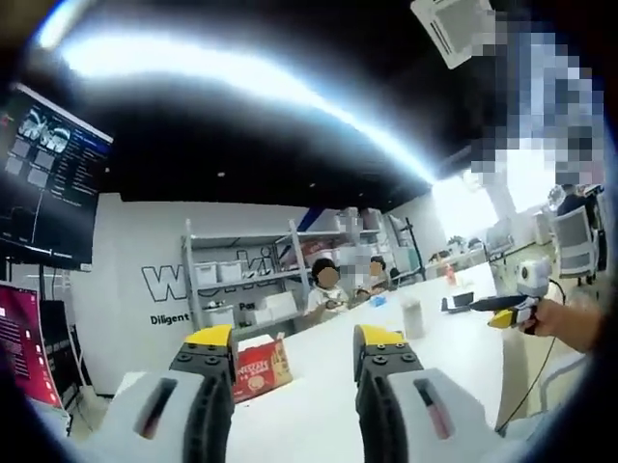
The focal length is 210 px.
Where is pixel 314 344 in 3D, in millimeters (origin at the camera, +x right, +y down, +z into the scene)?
(61, 572, 944)

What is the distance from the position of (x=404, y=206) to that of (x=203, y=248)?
5.699 meters

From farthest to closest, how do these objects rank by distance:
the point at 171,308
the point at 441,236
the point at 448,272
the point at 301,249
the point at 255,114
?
the point at 441,236 → the point at 301,249 → the point at 171,308 → the point at 255,114 → the point at 448,272

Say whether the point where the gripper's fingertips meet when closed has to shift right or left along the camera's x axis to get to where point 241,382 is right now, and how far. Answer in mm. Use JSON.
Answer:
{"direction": "left", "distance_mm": 178}

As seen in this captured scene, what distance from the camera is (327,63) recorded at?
1386mm

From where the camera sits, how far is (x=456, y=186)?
445.8cm

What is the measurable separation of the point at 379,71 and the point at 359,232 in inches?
123.20

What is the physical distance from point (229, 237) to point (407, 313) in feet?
7.226

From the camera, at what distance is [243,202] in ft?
10.997

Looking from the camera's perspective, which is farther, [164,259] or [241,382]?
[164,259]

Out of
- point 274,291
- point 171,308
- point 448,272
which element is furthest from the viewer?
point 274,291

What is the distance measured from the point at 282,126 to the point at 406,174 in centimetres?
330.6

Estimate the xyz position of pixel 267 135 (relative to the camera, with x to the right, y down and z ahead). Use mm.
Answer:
(-406, -1160, 2178)

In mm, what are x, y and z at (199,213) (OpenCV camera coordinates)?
(-1559, -311, 2800)

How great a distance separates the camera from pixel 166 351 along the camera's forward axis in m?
1.831

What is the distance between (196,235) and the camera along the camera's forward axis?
6.735ft

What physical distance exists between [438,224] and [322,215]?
3518mm

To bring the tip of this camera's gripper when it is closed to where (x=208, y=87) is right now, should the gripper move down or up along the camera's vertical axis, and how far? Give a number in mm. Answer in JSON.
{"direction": "up", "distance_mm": 1352}

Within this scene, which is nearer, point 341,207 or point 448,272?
point 448,272

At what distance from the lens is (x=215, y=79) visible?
1.271 metres

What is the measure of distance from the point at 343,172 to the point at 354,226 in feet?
3.810

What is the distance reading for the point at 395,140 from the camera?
109.27 inches

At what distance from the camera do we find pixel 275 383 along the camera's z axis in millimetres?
531

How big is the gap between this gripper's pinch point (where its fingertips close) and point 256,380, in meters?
0.567

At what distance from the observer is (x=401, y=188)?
4.883m

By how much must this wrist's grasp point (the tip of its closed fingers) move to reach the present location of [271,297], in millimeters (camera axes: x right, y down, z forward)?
(-392, 765, 2394)

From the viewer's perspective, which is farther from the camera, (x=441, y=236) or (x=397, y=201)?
(x=397, y=201)
